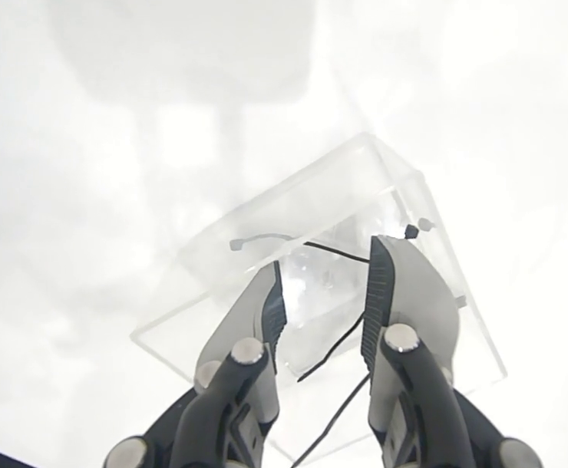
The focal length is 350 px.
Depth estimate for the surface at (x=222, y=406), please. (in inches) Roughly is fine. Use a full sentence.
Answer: The range from the camera to the surface at (x=222, y=406) is 3 inches.
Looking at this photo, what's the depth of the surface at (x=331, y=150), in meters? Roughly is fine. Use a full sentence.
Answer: The distance from the camera to the surface at (x=331, y=150) is 0.12 meters.
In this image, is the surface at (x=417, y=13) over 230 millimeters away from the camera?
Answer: No.
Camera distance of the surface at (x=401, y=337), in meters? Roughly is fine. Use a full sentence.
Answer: The surface at (x=401, y=337) is at a depth of 0.08 meters.
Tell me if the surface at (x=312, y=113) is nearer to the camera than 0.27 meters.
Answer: Yes.
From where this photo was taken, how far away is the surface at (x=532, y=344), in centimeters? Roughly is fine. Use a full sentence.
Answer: Seen from the camera, the surface at (x=532, y=344) lies at a depth of 16 centimeters.
